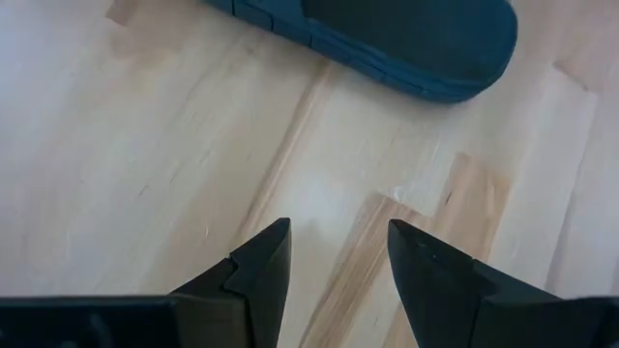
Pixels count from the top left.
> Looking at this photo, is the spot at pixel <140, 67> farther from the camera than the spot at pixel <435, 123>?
no
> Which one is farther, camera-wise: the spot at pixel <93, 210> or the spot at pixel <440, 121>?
the spot at pixel <440, 121>
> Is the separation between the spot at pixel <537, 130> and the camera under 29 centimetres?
yes
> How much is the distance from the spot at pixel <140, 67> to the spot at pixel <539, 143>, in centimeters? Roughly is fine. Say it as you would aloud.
twenty-five centimetres
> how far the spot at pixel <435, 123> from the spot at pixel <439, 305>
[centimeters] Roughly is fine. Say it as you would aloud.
fifteen centimetres
